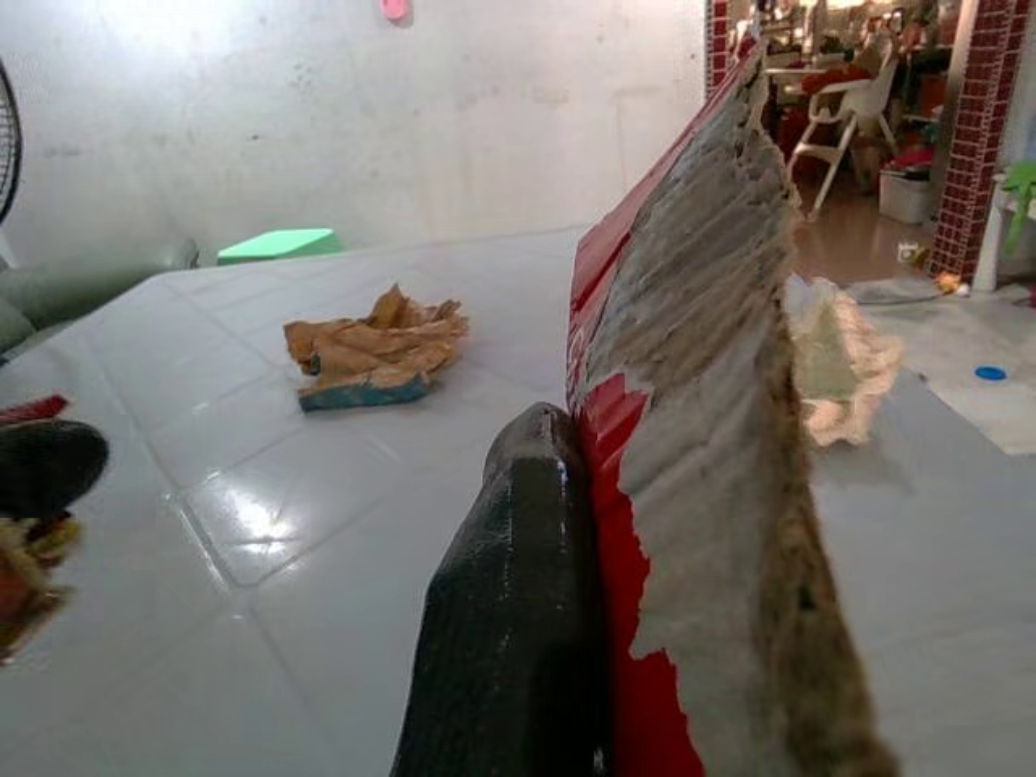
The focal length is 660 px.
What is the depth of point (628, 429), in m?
0.072
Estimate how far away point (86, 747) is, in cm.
24.0
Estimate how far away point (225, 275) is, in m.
0.890
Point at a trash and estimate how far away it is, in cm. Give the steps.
Location: (382, 356)
Opposite edges: (298, 365), (467, 329)
Size in pixels = sqrt((467 - 298)**2 + (365 - 329)**2) = 173 px
True size ~ 13.1 cm
Distance from the camera = focal length * true size / size in pixels = 660 * 13.1 / 173 = 50.0 cm
